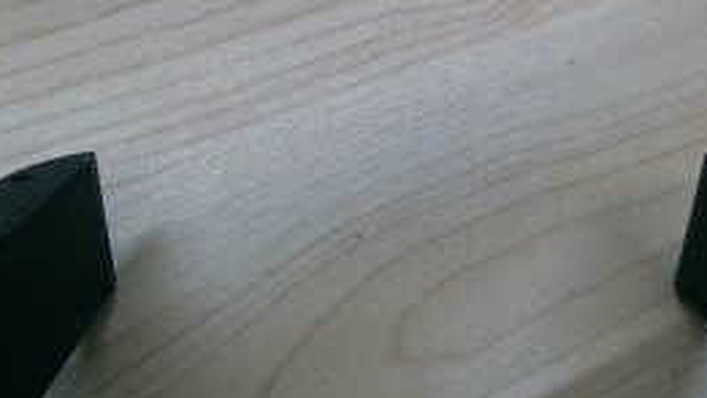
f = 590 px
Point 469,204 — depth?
11 centimetres.
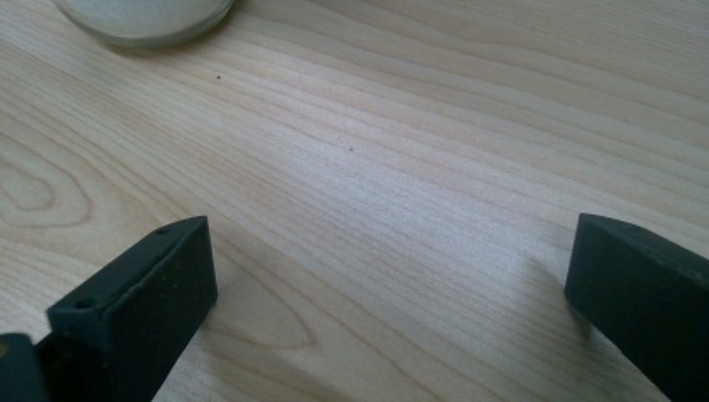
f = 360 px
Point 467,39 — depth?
11 centimetres.
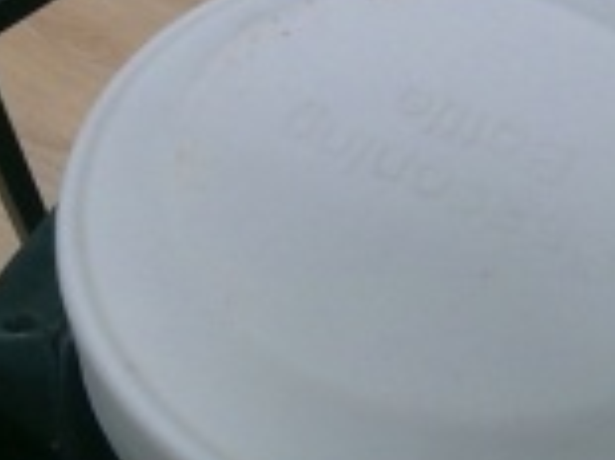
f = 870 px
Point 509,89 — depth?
8 centimetres.
